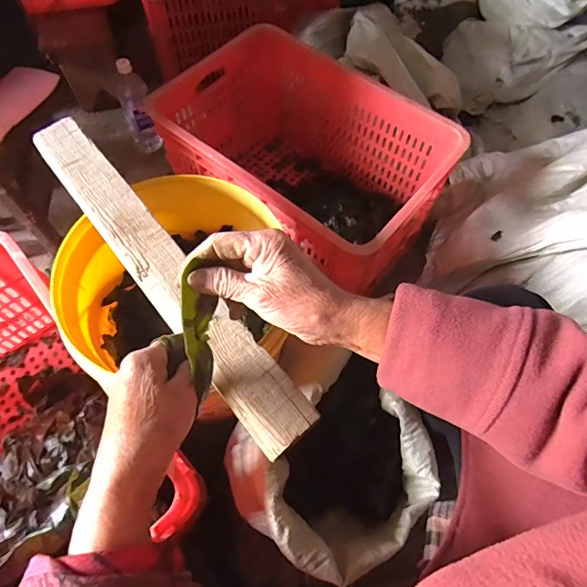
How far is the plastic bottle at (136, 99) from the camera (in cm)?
104.0
